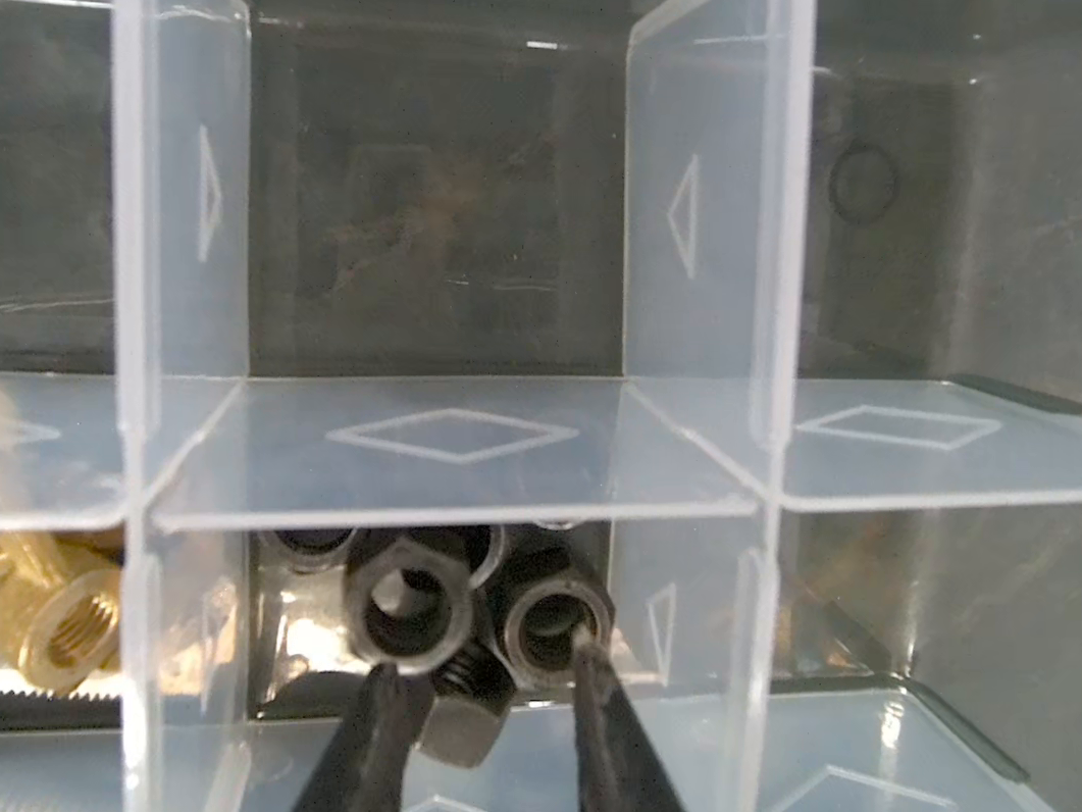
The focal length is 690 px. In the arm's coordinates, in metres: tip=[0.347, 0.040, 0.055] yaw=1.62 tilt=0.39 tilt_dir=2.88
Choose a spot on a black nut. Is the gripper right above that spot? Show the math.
Black nut: pixel (410, 608)
Spot straight below the gripper: (482, 611)
Error right in the picture ≈ -0.012 m
Error up in the picture ≈ -0.001 m
Picture right, in the arm's axes = (cos(yaw), sin(yaw)) = (cos(1.62), sin(1.62)) = (-0.049, 0.999)
Picture up, in the arm's axes = (-sin(yaw), cos(yaw)) = (-0.999, -0.049)
Move = error right × picture right + error up × picture up = -0.012 × (-0.049, 0.999) + (-0.001) × (-0.999, -0.049) = (0.002, -0.012) m
New position = tip + move = (0.347, 0.040) + (0.002, -0.012) = (0.349, 0.028) m
Distance to move = √(0.002² + (-0.012)²) = 0.012 m
Lined up (within 0.02 m)? 0.012 < 0.02, so yes
